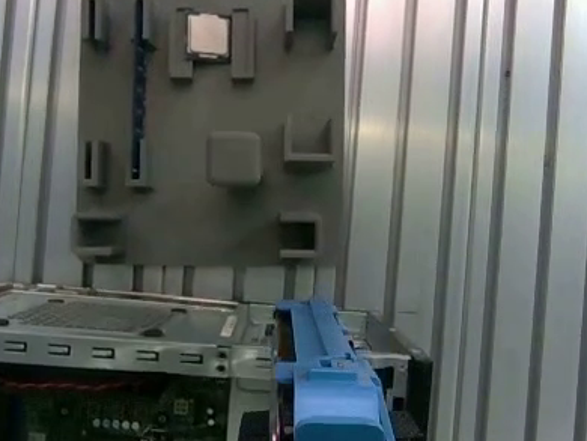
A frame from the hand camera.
Of the blue side rail and the grey moulded tray, which lies nearer to the camera?
=> The blue side rail
How far away from the viewer does the small chip sit? Give it in centimeters. A rough figure will do. Spell it out.
=> Forty-six centimetres
Before the grasp: does the small chip fit within a 2 centimetres grip aperture? (yes/no)
=> No
